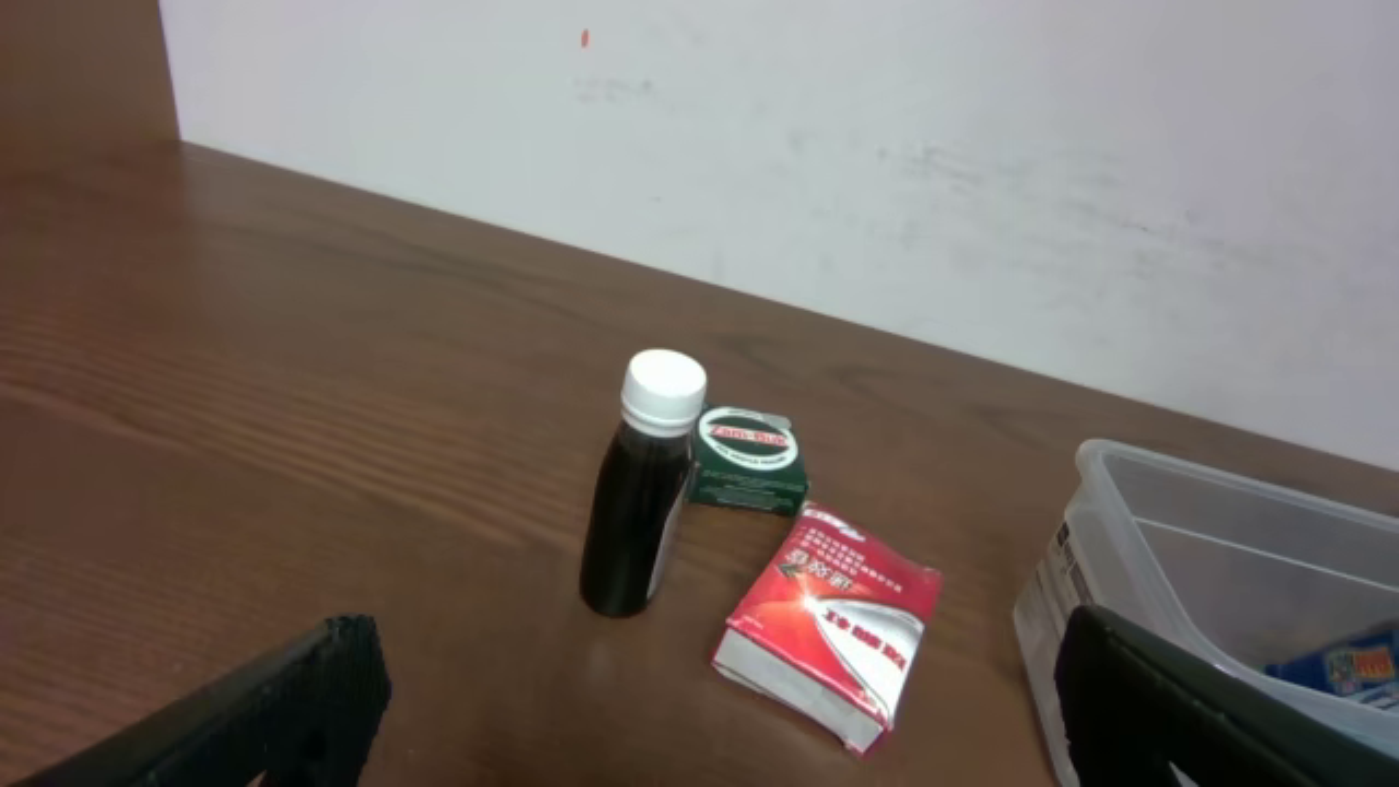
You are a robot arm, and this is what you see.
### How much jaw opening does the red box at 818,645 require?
66 mm

